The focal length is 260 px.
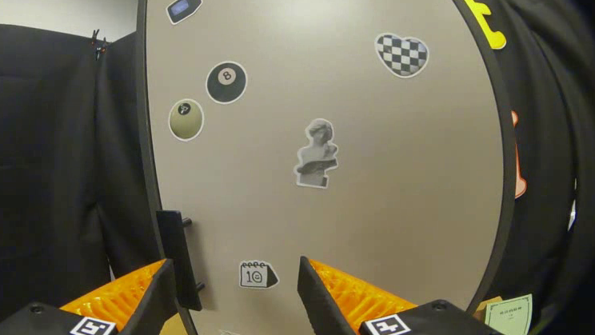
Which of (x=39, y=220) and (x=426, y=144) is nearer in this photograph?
(x=426, y=144)

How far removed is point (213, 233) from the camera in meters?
0.258

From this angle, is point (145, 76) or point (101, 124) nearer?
point (145, 76)

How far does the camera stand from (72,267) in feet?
2.761

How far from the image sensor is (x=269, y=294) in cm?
25.4

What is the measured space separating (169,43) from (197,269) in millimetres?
316

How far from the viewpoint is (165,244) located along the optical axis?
23.2cm

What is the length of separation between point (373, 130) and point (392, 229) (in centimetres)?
10.0

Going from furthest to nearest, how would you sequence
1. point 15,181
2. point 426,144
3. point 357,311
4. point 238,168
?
point 15,181 > point 238,168 > point 426,144 > point 357,311

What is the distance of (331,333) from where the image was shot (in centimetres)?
8.7

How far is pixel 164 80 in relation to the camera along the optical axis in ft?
0.828

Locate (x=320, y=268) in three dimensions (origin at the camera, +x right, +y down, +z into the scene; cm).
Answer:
(1.6, 6.4, 13.6)

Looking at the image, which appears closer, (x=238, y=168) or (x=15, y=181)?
(x=238, y=168)

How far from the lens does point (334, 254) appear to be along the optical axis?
0.233 metres

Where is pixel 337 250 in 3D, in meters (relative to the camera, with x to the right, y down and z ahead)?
(0.041, 0.089, 0.232)

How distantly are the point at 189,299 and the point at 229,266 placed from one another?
2.65 inches

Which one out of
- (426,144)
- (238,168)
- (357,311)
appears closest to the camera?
(357,311)

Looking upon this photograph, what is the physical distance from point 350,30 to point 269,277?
0.290 meters

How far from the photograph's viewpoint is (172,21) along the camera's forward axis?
24.1cm

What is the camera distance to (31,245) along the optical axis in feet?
2.143

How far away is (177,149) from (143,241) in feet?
2.949

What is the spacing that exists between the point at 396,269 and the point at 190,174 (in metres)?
0.242

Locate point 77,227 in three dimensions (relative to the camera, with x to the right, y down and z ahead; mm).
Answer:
(-1003, 349, 844)
